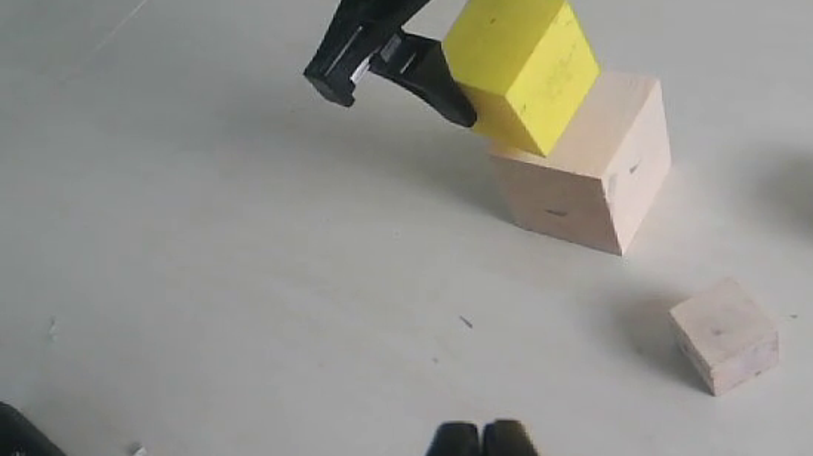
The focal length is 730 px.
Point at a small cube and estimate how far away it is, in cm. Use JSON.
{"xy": [729, 338], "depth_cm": 37.7}
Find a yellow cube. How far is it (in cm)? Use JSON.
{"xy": [522, 61], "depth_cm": 37.0}
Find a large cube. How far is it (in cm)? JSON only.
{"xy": [587, 194], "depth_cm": 43.3}
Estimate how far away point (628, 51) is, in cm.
57.3
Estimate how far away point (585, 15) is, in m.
0.61
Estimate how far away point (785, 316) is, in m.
0.42
